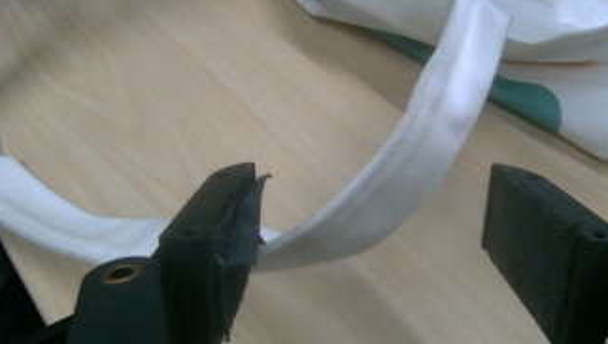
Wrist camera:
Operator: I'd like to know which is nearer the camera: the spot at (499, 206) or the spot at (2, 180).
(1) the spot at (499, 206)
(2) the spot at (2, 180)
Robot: 1
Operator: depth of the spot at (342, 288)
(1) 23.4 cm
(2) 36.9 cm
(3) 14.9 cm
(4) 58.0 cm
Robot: 3
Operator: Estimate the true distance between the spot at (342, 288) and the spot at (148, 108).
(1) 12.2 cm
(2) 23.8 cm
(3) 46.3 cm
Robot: 1
